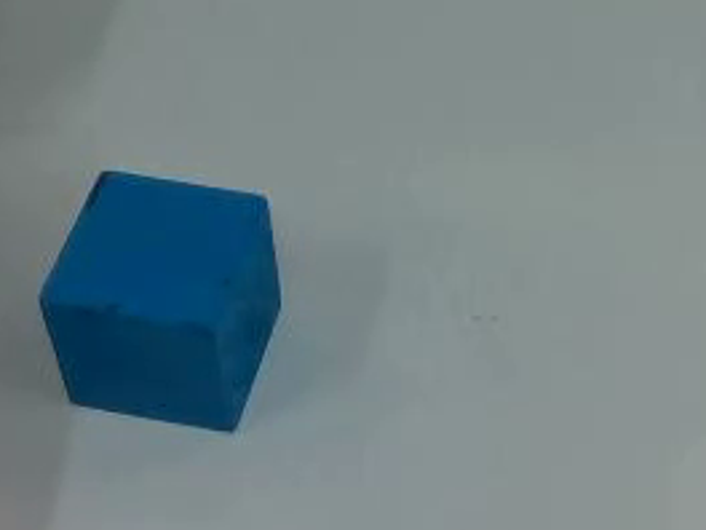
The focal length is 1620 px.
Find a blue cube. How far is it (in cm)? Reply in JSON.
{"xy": [159, 301], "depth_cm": 43.4}
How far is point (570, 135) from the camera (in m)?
0.542
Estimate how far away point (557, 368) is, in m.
0.481
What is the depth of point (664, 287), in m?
0.500
